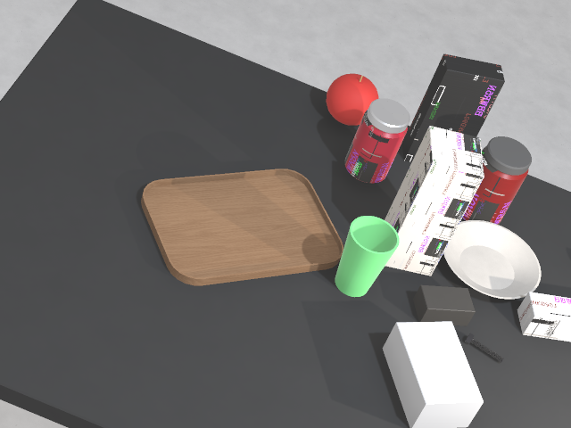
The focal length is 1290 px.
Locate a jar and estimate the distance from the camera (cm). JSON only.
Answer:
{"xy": [377, 140], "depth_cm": 177.8}

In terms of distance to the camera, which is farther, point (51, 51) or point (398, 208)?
point (51, 51)

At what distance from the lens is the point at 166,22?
10.627 ft

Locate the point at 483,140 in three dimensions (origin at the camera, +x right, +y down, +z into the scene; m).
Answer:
(0.498, -0.186, 3.261)

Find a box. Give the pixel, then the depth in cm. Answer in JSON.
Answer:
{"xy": [434, 198], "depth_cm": 164.3}

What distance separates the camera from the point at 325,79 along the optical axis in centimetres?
325.5

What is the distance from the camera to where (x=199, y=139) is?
5.931 ft

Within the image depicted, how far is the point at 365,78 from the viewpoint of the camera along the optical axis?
189.3 cm

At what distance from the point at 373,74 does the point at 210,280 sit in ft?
5.881

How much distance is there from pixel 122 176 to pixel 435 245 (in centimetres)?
42.4

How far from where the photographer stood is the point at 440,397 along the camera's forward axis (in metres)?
1.528

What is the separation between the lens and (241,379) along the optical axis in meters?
1.535

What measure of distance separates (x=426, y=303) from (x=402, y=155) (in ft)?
1.034

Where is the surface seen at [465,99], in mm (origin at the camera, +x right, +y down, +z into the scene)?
(252, -161, 1816)

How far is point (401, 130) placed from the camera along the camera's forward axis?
1.774 meters

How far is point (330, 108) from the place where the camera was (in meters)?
1.891

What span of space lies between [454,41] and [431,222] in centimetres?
193.9

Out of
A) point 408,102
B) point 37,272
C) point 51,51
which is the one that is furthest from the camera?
point 408,102
